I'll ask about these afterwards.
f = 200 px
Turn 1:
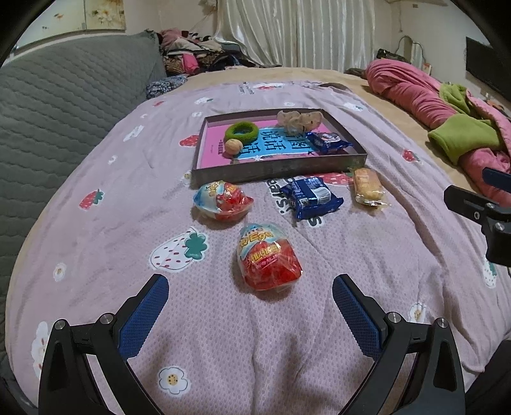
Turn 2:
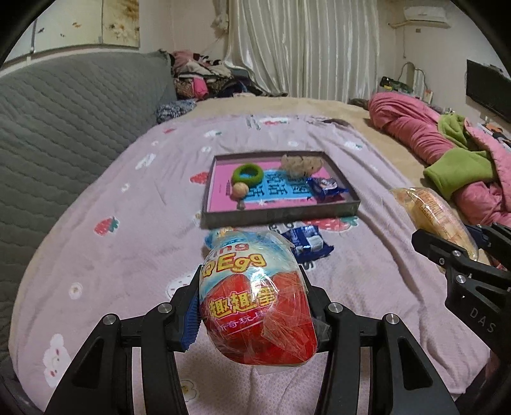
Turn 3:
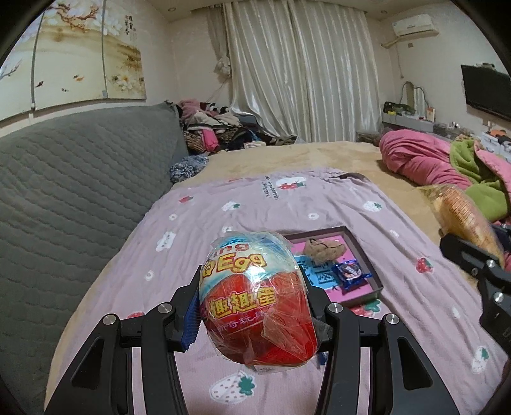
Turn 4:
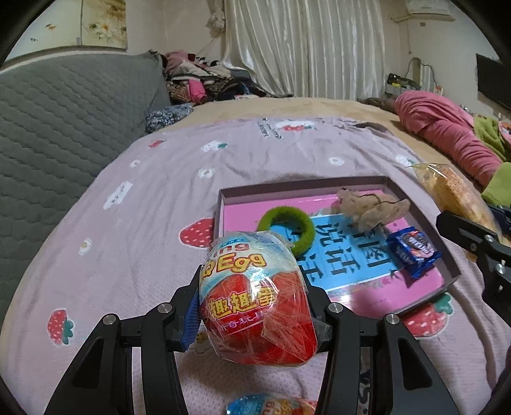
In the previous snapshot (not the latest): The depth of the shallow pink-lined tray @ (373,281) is 35.5 cm.
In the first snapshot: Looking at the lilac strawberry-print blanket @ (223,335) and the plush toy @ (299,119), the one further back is the plush toy.
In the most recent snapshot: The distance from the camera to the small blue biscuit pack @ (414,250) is 17.9 cm.
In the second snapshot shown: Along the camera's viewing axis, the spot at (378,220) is 33.3 cm out.
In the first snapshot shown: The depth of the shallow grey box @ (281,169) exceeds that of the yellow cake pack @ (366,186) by 6.6 cm.
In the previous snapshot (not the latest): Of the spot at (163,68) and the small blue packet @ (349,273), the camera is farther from the spot at (163,68).
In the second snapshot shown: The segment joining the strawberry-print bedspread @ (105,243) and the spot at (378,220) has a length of 53.7 cm.
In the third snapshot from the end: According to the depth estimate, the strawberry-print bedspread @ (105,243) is 30.3 cm from the camera.
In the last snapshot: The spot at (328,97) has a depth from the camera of 209.6 cm.
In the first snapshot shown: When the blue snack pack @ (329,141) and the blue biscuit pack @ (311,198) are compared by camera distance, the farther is the blue snack pack.
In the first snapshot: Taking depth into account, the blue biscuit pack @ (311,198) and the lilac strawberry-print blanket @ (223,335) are 18.0 cm apart.
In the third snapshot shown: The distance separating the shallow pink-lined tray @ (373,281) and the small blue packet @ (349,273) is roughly 6.3 cm.
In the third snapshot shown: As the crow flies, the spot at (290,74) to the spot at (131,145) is 222.7 cm.
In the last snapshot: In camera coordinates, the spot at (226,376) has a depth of 13.4 cm.
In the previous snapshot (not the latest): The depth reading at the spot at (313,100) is 221.1 cm.
